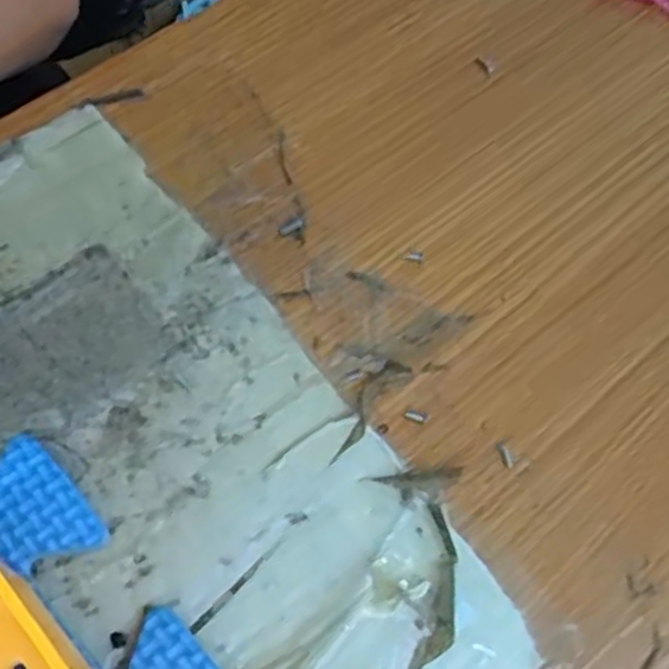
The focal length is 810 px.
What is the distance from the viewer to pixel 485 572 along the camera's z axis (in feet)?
0.668

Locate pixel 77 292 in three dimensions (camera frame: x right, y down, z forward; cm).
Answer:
(-7.1, -1.2, 22.4)

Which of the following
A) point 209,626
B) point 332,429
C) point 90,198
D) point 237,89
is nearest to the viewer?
point 209,626

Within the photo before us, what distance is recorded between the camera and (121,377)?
0.708ft

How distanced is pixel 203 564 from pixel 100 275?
0.085 meters

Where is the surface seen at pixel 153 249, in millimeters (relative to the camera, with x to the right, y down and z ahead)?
(-52, -24, 231)

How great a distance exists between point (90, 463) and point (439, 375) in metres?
0.096

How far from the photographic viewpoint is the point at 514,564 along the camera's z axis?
20.5cm

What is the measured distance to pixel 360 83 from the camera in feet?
0.876

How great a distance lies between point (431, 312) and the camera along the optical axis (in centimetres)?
22.9

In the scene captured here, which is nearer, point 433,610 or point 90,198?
point 433,610

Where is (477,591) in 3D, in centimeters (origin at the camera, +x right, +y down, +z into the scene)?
(3.5, 6.3, 20.1)

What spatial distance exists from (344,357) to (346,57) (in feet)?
0.351

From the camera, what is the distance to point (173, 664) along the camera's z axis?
7.09 inches

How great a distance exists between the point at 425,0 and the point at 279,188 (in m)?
0.093

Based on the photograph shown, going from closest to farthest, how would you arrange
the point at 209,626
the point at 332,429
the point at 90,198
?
the point at 209,626 < the point at 332,429 < the point at 90,198

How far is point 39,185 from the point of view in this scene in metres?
0.236

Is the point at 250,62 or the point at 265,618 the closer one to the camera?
the point at 265,618

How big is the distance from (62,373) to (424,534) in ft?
0.339

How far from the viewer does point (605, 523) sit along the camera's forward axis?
8.33 inches

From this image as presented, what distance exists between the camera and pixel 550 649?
0.648 feet

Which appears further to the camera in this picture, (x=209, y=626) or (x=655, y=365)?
(x=655, y=365)

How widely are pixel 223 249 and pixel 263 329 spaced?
0.090 ft
